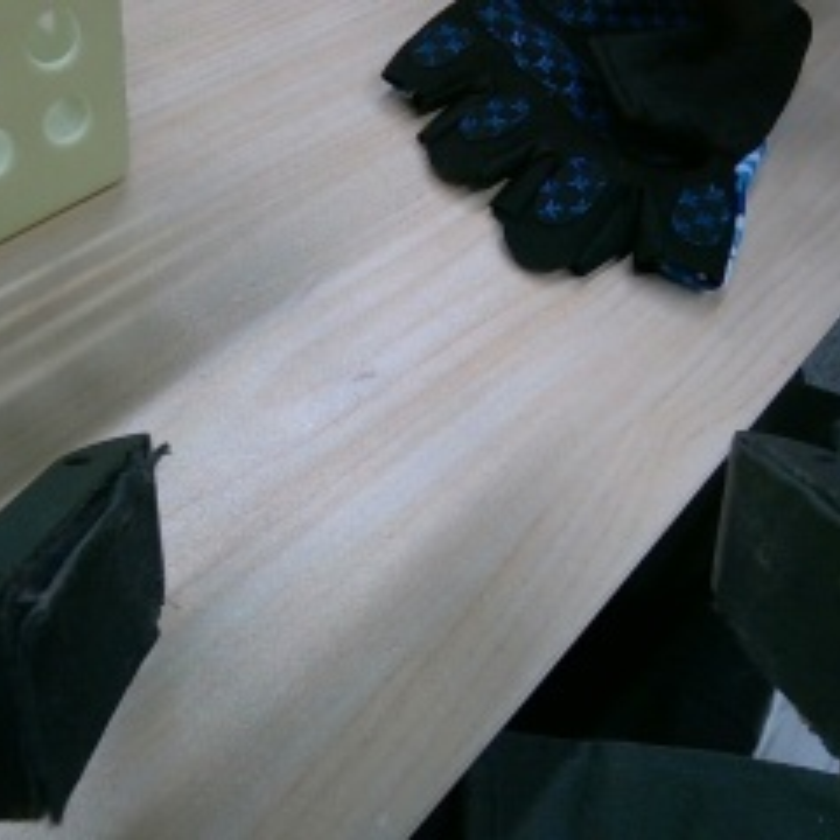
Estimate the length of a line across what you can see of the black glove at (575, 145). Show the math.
True size ≈ 8.3 cm
Edge pixels: (421, 145), (764, 145)
Size in pixels = 764 − 421 = 343 px
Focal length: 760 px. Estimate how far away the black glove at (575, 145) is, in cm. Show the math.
Depth = focal length × true size / size in pixels = 760 × 8.3 / 343 = 18.4 cm
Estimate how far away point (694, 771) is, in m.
0.20
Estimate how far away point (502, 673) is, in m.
0.12
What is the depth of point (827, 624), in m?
0.07
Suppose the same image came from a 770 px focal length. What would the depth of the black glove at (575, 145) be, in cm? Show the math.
Depth = focal length × true size / size in pixels = 770 × 8.3 / 343 = 18.6 cm
